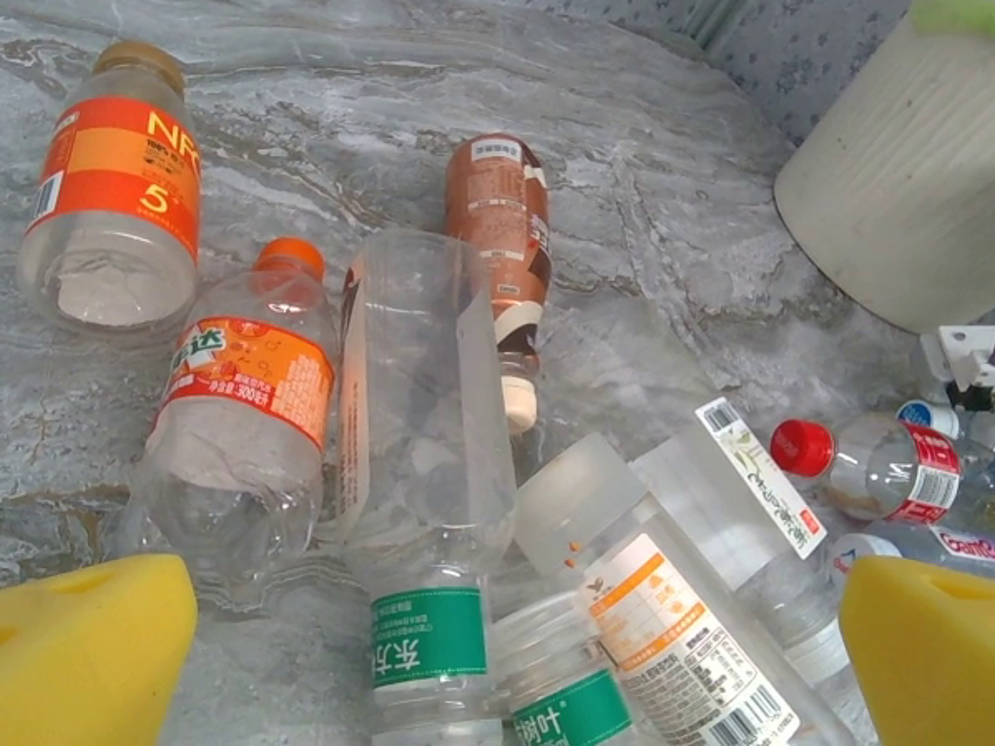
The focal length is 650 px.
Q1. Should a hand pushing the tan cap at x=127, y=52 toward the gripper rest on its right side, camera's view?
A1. No

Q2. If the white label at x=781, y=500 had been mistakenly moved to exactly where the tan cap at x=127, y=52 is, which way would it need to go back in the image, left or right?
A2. Right

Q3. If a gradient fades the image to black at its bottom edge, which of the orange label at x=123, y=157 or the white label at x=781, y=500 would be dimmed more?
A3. The white label

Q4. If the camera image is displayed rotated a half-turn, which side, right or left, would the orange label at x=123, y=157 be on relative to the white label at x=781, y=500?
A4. Right

